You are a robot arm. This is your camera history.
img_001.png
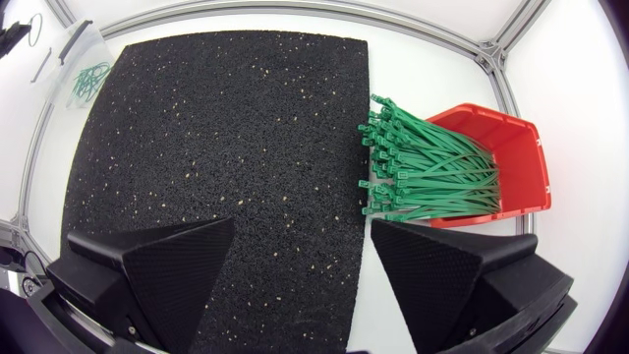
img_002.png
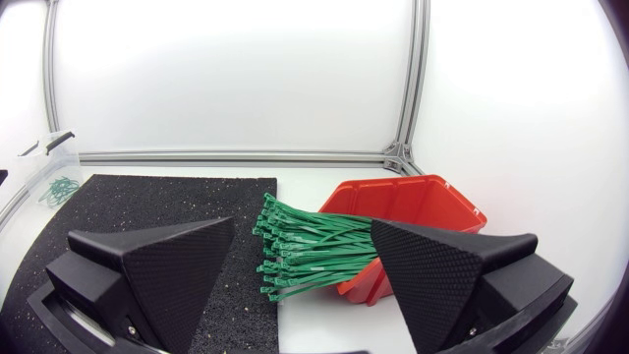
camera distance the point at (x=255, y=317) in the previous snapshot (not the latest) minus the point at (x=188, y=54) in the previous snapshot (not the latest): -4.8 in
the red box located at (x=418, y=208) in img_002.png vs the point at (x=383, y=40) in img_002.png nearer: the red box located at (x=418, y=208) in img_002.png
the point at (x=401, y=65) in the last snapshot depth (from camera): 21.8 in
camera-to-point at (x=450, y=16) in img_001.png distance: 14.1 in
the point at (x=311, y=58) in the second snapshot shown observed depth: 21.0 in
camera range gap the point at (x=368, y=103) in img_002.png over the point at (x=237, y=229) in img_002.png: 9.2 in
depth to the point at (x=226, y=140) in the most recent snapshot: 24.1 in
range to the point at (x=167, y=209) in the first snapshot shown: 10.9 in
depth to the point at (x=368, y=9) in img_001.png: 15.1 in
